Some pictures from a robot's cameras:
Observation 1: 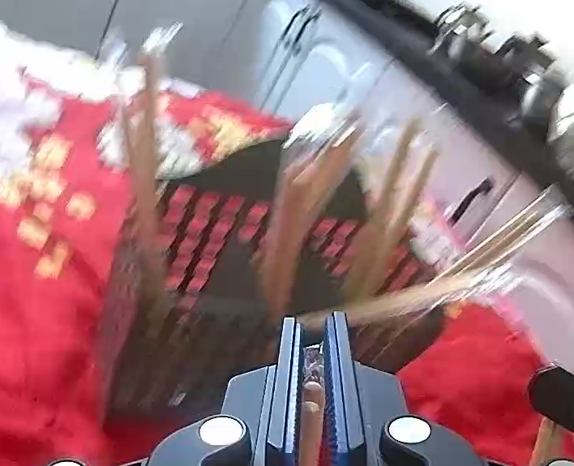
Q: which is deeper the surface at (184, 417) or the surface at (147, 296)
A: The surface at (184, 417).
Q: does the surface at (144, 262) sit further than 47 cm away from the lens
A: No.
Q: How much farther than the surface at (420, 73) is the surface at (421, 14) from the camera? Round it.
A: 35 cm.
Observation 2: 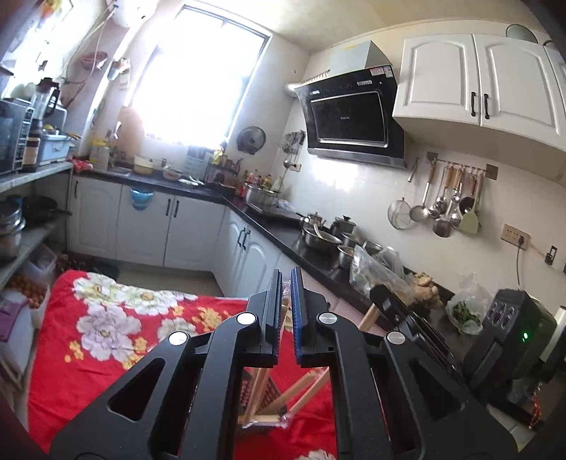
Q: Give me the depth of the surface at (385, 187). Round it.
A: 118 cm.
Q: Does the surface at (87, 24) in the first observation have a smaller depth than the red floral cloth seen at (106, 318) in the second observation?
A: No.
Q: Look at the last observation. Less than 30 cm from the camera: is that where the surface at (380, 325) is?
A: No.
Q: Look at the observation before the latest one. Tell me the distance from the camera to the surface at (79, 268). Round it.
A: 32 cm.
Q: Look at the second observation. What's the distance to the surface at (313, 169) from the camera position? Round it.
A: 176 cm.
